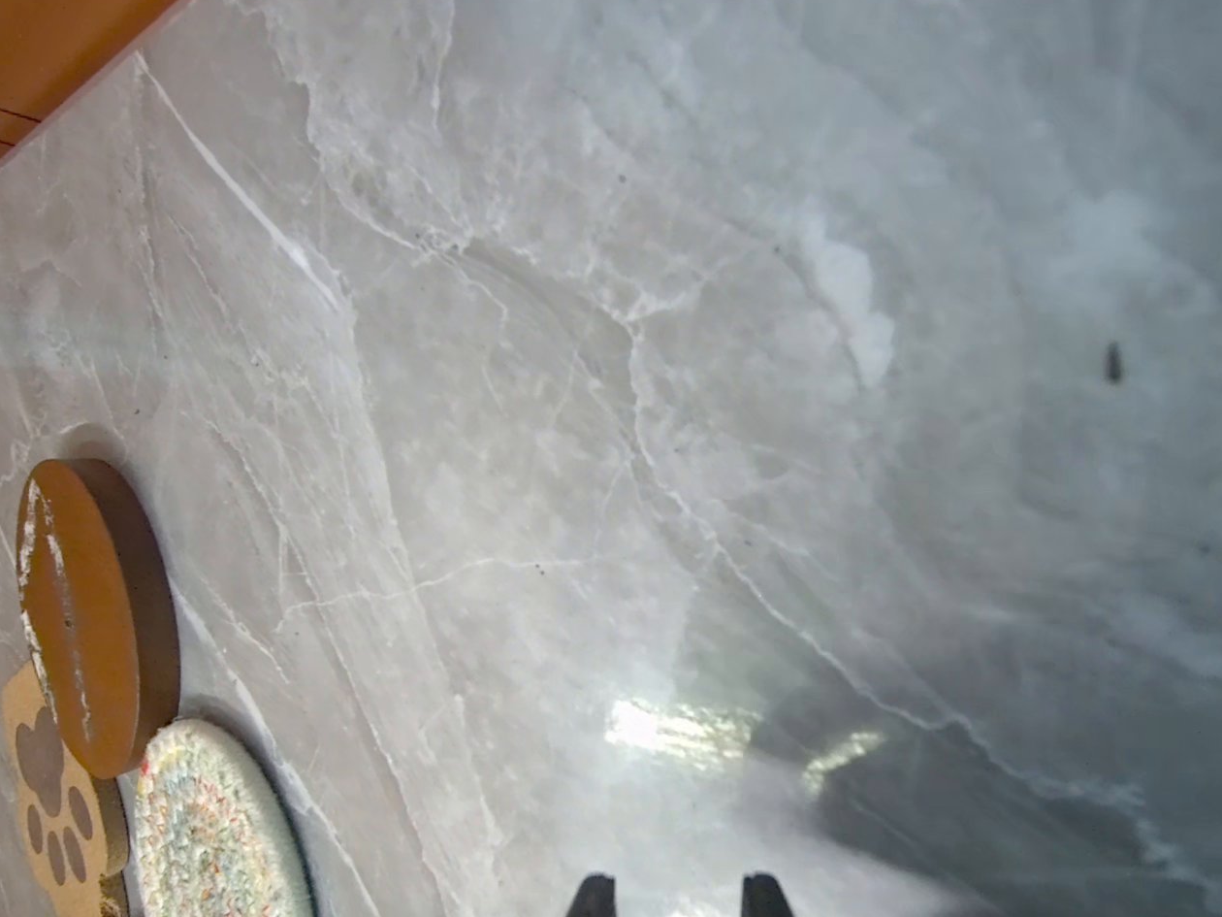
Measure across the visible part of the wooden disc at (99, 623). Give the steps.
True size ≈ 10.2 cm
Opposite edges: (63, 459), (132, 767)
Apparent size = √((132 − 63)² + (767 − 459)²) = 316 px
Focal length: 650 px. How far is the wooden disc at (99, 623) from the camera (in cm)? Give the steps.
Depth = focal length × true size / apparent size = 650 × 10.2 / 316 = 21.0 cm
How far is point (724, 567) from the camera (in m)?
0.11
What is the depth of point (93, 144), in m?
0.21
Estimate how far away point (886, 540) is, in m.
0.09
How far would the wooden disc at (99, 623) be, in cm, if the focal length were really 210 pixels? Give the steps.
Depth = focal length × true size / apparent size = 210 × 10.2 / 316 = 6.8 cm
